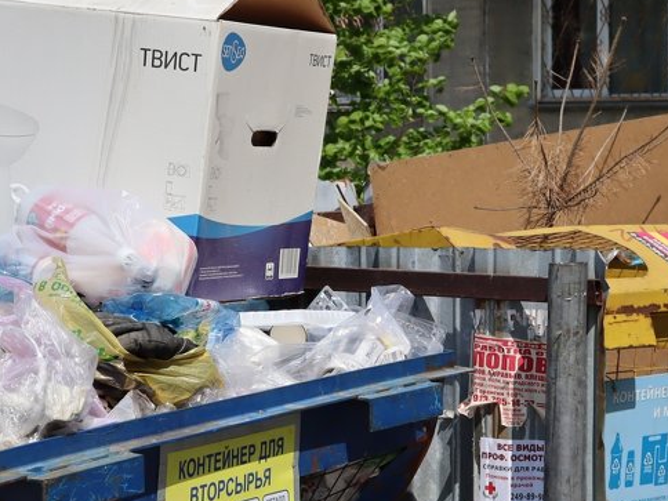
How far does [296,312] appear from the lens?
10.1 ft

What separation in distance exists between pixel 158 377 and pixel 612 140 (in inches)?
140

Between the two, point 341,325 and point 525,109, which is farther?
point 525,109

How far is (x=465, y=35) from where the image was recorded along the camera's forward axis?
1314 centimetres

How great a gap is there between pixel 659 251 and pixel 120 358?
6.31 feet

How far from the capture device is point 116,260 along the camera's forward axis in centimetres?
283

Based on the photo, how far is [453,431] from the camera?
3.14m

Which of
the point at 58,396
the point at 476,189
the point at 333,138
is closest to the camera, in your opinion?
the point at 58,396

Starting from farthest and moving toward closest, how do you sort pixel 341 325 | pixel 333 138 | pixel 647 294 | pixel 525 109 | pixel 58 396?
pixel 525 109, pixel 333 138, pixel 647 294, pixel 341 325, pixel 58 396

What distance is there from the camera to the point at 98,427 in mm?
2225

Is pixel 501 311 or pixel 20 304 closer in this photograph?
pixel 20 304

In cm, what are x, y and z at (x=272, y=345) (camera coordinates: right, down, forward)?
(-12, 19, 283)

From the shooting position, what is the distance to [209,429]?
2364 millimetres

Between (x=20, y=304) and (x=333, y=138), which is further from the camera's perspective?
(x=333, y=138)

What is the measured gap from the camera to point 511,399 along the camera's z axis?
3117 mm

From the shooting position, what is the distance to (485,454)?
123 inches

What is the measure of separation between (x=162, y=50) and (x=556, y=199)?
2.58 meters

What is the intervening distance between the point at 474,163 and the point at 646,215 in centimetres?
73

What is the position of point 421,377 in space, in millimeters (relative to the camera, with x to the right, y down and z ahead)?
(179, 260, 2878)

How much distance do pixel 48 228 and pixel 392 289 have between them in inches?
31.5

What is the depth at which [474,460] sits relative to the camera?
10.3ft

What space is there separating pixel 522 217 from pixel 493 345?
2514 millimetres

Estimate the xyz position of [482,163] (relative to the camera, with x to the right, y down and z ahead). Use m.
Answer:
(0.61, -0.36, 5.82)
